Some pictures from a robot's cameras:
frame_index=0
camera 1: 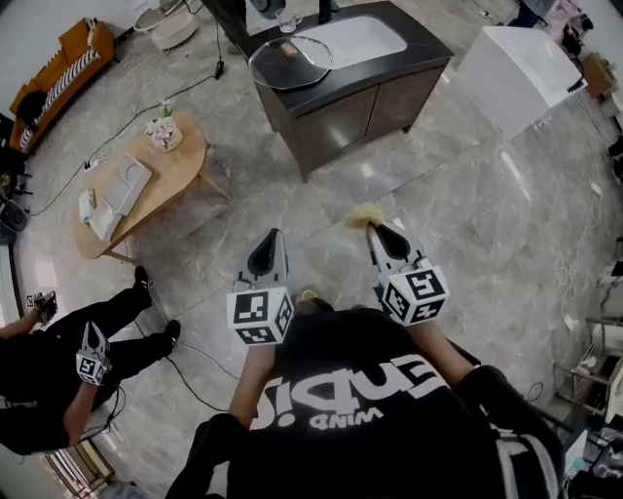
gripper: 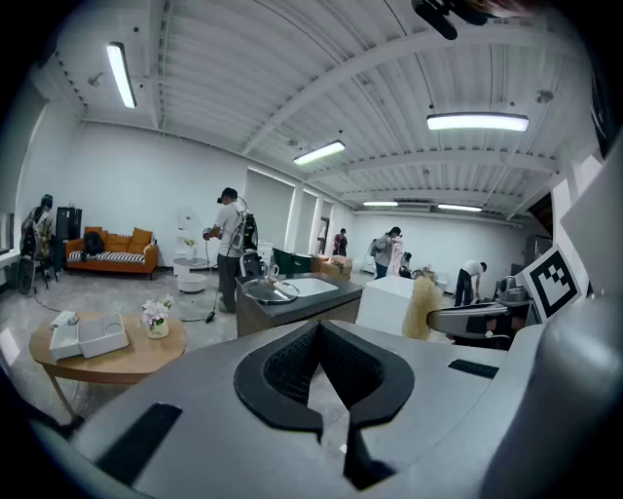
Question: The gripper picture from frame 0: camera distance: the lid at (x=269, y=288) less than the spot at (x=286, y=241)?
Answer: yes

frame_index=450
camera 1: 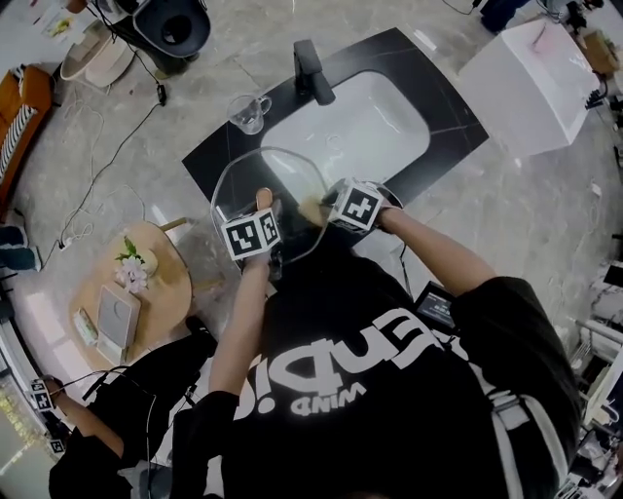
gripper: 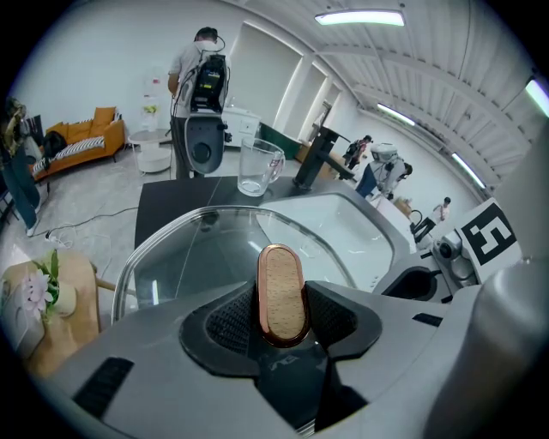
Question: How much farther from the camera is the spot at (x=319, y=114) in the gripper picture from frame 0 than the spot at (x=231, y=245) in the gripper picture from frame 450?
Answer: 1.56 m

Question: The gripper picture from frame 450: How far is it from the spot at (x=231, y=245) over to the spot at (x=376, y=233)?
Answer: 0.48 m

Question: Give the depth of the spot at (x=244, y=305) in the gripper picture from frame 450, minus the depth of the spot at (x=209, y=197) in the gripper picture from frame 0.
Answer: -2.54 m

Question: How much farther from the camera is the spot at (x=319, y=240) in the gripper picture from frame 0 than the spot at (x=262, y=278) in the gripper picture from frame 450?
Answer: 5.22 m

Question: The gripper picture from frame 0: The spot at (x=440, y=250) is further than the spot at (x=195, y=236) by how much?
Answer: 1.36 m

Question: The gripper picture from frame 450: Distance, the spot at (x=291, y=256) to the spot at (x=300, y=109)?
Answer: 4.03 m

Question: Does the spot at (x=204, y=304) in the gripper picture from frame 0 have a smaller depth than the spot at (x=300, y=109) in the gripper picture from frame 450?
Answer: yes

